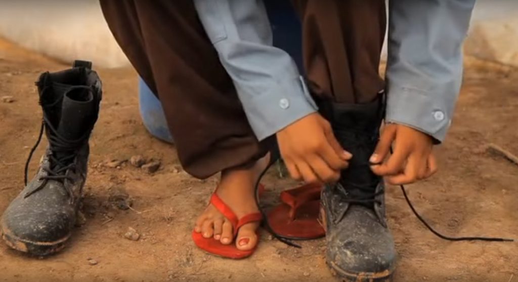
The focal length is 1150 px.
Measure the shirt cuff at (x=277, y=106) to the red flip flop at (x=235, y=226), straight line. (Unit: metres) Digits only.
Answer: 0.27
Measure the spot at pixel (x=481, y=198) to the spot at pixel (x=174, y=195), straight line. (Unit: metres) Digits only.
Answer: 0.59
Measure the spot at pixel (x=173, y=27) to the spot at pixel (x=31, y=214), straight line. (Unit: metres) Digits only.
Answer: 0.40
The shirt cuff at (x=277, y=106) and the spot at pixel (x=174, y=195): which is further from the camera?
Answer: spot at pixel (x=174, y=195)
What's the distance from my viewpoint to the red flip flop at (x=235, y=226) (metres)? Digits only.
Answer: 2.01
